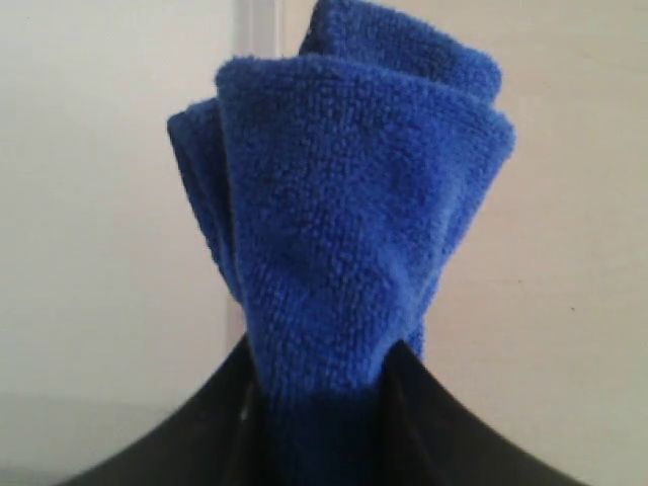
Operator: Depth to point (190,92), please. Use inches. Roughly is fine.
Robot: 8 in.
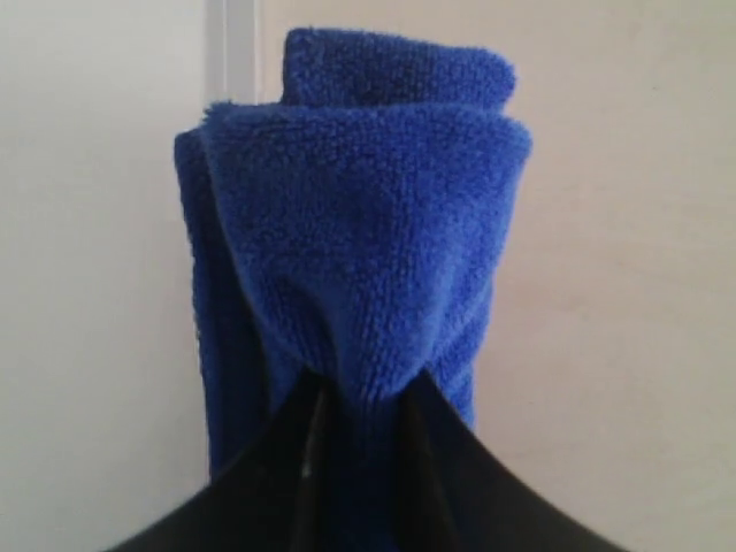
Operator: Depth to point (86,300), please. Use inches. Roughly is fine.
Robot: 7 in.
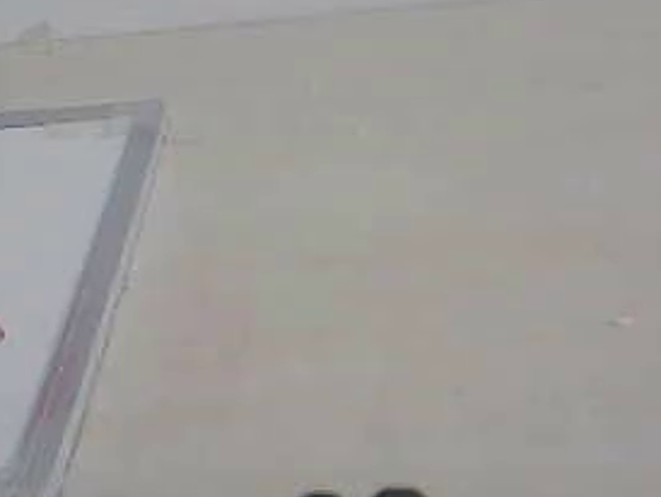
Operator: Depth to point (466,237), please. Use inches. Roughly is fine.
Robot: 19 in.
